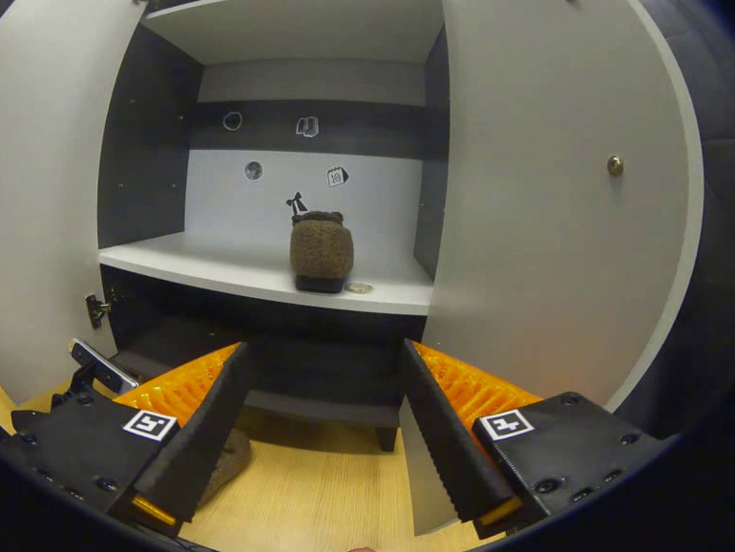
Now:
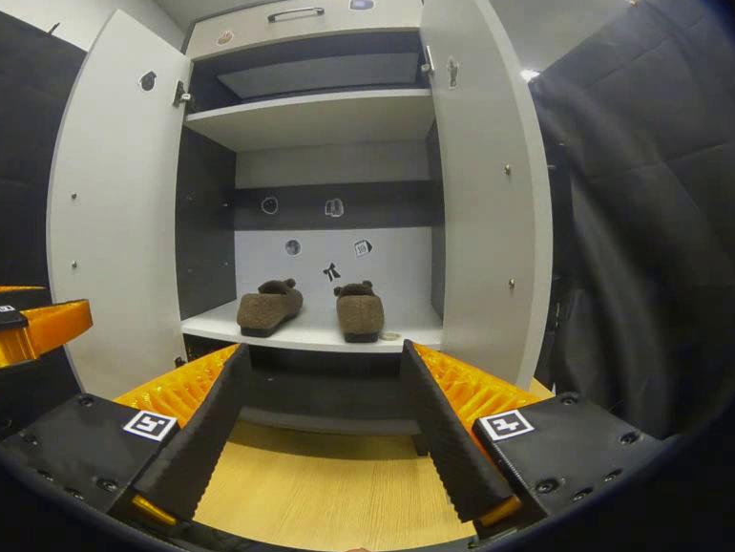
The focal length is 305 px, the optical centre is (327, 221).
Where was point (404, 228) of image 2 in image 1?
[389, 158]
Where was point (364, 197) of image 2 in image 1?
[344, 117]
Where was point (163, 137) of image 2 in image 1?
[113, 30]
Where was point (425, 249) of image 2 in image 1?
[412, 185]
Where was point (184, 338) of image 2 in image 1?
[101, 270]
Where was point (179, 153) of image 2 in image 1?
[128, 48]
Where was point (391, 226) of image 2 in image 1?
[374, 155]
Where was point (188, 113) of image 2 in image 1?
[149, 11]
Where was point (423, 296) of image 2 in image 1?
[404, 241]
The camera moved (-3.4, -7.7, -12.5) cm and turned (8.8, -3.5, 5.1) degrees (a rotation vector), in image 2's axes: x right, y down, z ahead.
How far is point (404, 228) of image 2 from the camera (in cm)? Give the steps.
In image 1: (389, 158)
Lens distortion: too large to triangulate
Depth by eye ≈ 68.9 cm
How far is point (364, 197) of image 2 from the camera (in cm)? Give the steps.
In image 1: (344, 117)
Lens distortion: too large to triangulate
Depth by eye ≈ 70.7 cm
